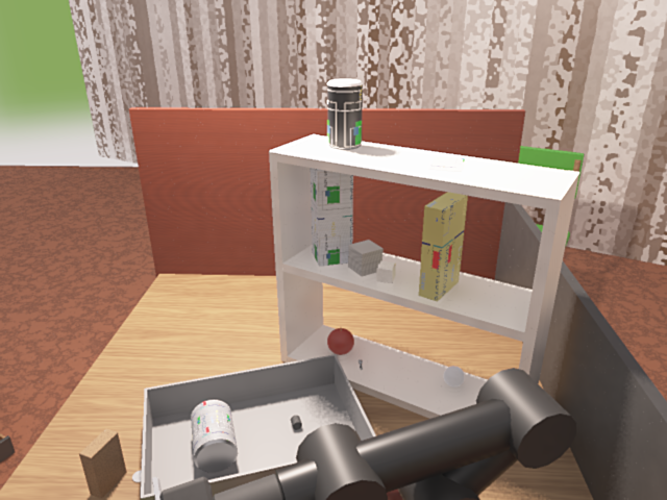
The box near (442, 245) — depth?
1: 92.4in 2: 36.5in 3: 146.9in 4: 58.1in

2

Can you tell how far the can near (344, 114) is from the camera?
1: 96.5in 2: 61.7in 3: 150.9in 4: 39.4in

4

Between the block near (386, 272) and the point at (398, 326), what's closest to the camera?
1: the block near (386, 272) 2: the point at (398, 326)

1

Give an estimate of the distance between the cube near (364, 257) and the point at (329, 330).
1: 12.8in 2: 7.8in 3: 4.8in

1

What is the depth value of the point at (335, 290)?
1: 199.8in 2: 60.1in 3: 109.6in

2

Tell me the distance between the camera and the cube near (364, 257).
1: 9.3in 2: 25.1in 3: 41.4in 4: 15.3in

3

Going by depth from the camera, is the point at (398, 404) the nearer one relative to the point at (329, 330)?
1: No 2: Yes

2

